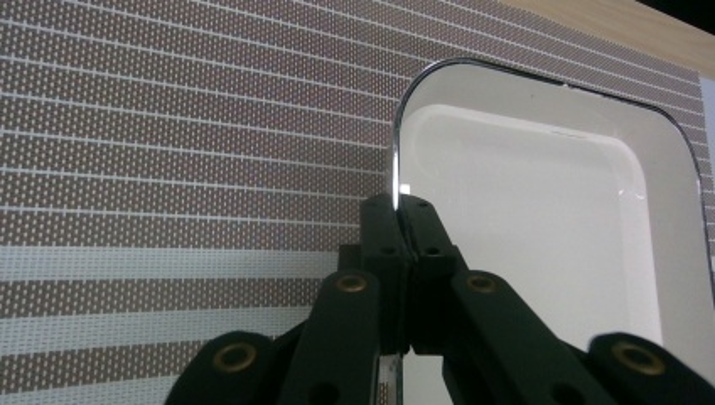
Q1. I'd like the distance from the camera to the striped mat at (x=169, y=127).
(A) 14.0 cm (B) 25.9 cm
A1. A

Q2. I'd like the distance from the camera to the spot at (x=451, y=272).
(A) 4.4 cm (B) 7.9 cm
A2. B

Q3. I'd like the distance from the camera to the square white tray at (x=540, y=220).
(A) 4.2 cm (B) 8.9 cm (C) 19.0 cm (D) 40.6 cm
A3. C

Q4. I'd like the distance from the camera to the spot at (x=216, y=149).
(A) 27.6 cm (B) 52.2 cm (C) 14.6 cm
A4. C

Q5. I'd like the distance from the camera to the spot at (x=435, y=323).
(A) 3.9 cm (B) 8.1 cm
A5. B

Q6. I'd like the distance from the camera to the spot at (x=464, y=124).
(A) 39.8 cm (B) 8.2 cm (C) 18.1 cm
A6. C

